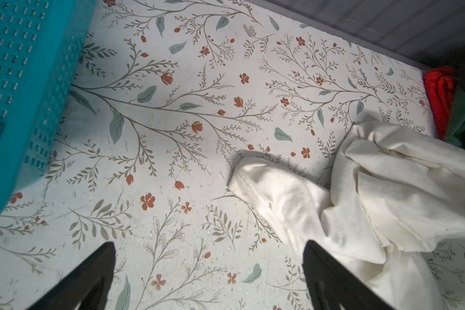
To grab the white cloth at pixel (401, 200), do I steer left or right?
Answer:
Should be right.
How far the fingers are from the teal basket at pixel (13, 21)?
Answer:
I'd put it at 314 mm.
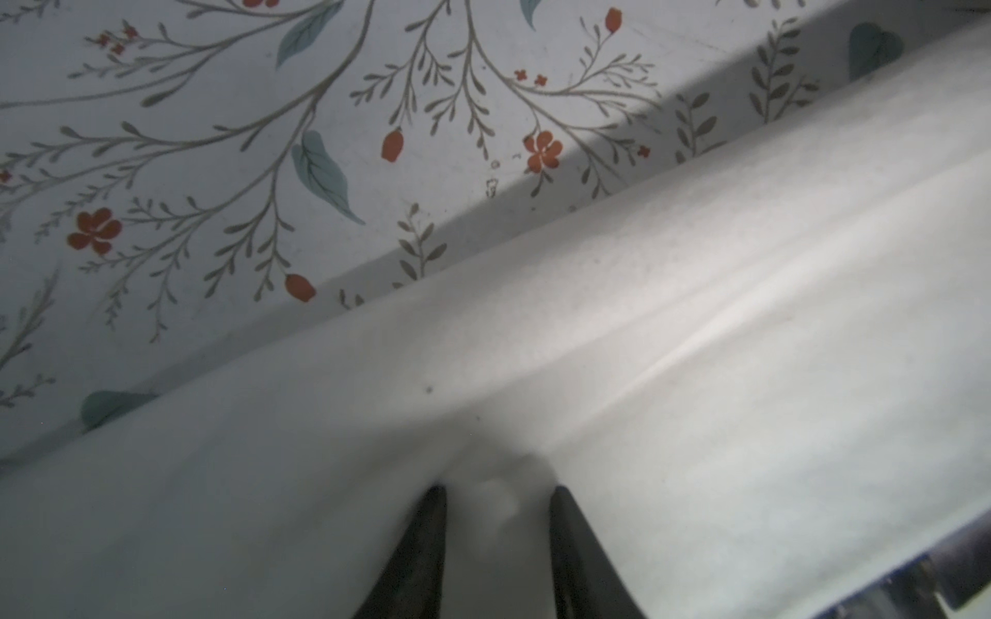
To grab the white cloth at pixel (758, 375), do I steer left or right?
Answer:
Should be right.
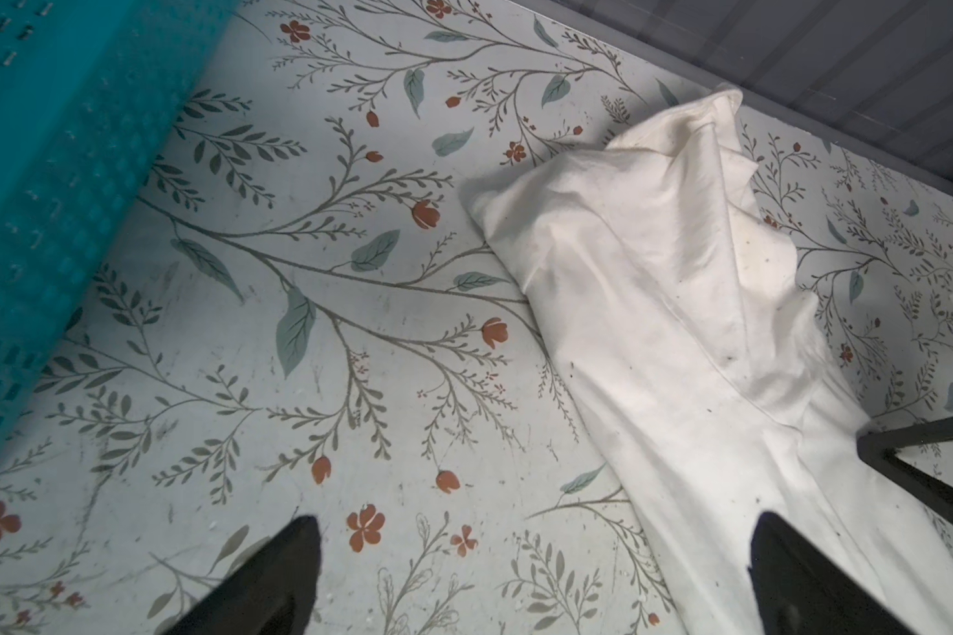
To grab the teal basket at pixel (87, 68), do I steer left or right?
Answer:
Should be left.
